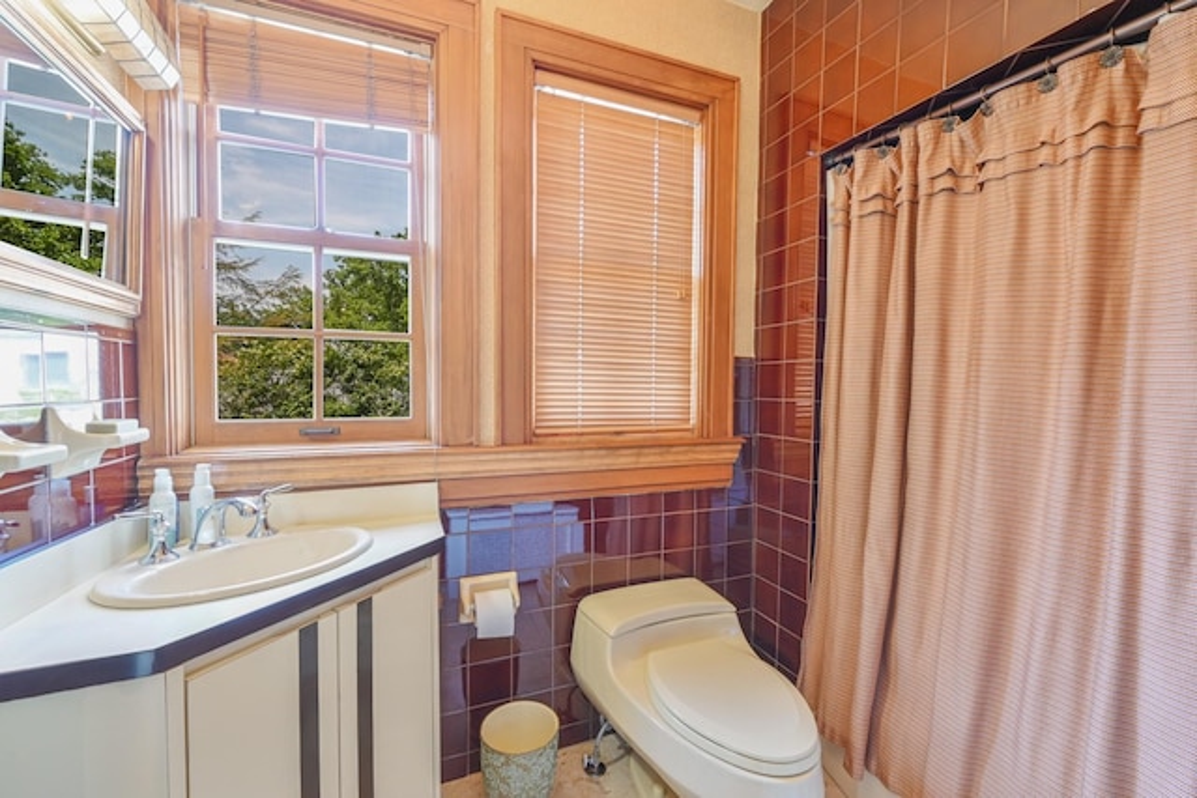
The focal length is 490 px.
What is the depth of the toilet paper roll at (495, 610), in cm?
141.7
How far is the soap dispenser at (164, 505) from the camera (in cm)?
110.5
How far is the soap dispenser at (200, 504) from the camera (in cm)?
115.1
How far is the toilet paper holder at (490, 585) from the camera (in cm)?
148.2
